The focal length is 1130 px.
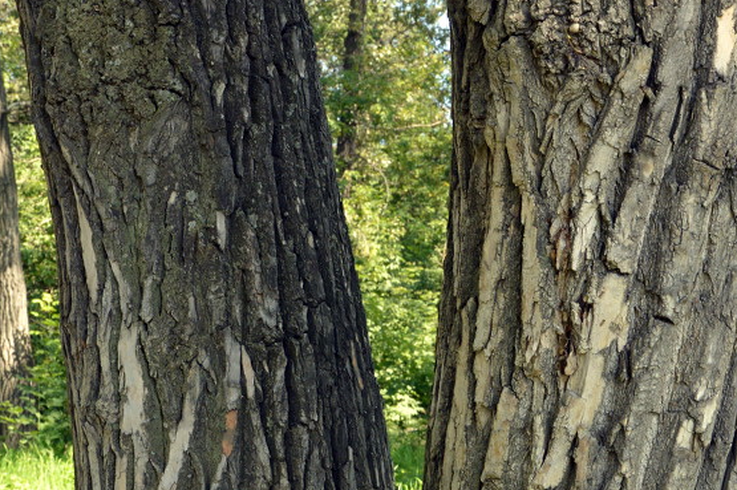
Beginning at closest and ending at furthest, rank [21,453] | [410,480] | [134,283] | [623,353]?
1. [623,353]
2. [134,283]
3. [410,480]
4. [21,453]

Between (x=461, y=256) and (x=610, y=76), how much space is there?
359 millimetres

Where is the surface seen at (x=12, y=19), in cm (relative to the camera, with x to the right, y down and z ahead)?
(-581, -368, 1856)

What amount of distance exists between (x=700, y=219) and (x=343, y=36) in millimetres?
16990

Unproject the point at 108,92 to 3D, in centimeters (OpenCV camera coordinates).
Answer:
(-49, -29, 216)

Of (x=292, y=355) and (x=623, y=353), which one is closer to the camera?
(x=623, y=353)

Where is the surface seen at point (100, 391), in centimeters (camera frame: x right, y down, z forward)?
(-51, 28, 216)

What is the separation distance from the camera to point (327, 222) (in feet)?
7.66

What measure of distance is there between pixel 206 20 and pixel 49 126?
370mm

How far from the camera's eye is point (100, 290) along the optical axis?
218 cm

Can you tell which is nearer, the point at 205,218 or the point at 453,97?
the point at 453,97

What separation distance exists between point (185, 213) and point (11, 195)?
402 inches

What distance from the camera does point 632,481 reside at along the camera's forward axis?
5.19ft

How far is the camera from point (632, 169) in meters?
1.59

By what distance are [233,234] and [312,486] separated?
0.51 meters

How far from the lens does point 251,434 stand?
7.04ft

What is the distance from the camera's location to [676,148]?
159cm

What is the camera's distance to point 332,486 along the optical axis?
222 centimetres

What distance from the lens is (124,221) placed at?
2156mm

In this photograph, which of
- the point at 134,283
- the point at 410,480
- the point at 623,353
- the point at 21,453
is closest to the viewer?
the point at 623,353

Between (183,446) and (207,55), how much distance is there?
75 cm

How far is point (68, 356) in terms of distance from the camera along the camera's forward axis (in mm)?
2225
